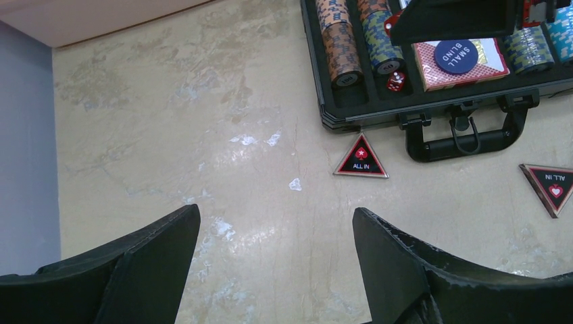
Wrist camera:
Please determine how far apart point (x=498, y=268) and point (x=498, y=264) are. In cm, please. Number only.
0.5
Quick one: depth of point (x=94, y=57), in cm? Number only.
46.8
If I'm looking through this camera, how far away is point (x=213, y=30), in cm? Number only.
45.4
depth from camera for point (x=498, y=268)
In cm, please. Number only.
33.5
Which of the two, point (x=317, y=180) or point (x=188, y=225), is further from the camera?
point (x=317, y=180)
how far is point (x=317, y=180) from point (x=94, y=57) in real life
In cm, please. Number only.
41.3
